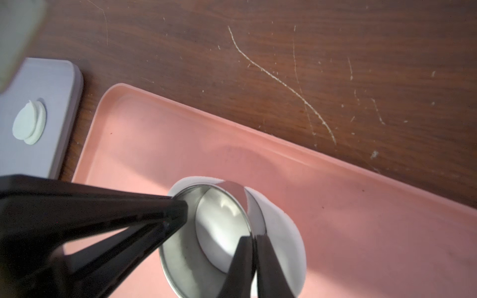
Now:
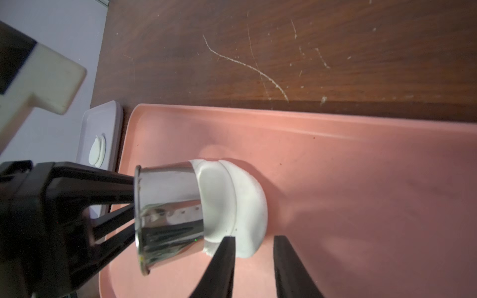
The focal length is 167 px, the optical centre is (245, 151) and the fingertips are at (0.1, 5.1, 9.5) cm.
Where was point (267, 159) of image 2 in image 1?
[306, 199]
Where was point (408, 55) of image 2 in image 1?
[457, 139]
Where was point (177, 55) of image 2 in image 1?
[185, 36]
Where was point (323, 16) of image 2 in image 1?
[383, 69]
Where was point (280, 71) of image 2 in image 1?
[329, 108]
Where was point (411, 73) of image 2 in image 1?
[457, 156]
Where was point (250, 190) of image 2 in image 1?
[284, 226]
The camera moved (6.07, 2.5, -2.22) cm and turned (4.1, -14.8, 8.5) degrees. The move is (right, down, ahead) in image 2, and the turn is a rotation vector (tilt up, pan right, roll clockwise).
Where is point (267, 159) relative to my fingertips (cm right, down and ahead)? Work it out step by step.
Same point in image 1: (306, 199)
Lens distortion: small
With the camera's turn undone = (306, 199) rotated by (-4.1, 14.8, -8.5) degrees = (373, 206)
Shift in x = 373 - 267 = 106 px
Pixels from centre = 373 - 245 = 128 px
Depth = (focal length * move right - pixels from centre * move ahead) / shift = (167 * 6.07 - 128 * (-2.22)) / 106 = (1013.69 - (-284.16)) / 106 = 1297.85 / 106 = 12.2 cm
Right of the camera = (x - centre x) * depth / focal length = (267 - 245) * 12.2 / 167 = 1.6 cm
Down from the camera = (y - centre y) * depth / focal length = (159 - 151) * 12.2 / 167 = 0.6 cm
From the fingertips = (right, down, depth) - fingertips = (1.6, 0.6, 12.2) - (0.1, 5.1, 9.5) = (1.5, -4.5, 2.7) cm
Would closing now pinch that exact spot? no
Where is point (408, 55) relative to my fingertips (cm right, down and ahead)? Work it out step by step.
Same point in image 1: (457, 139)
Lens distortion: small
With the camera's turn undone = (457, 139) rotated by (-4.1, 14.8, -8.5) degrees = (618, 96)
Shift in x = 618 - 408 = 210 px
Pixels from centre = 618 - 245 = 373 px
Depth = (focal length * move right - pixels from centre * move ahead) / shift = (167 * 6.07 - 373 * (-2.22)) / 210 = (1013.69 - (-828.06)) / 210 = 1841.75 / 210 = 8.8 cm
Right of the camera: about 8.5 cm
Down from the camera: about -4.7 cm
From the fingertips = (right, down, depth) - fingertips = (8.5, -4.7, 8.8) - (0.1, 5.1, 9.5) = (8.4, -9.8, -0.7) cm
Would closing now pinch that exact spot? no
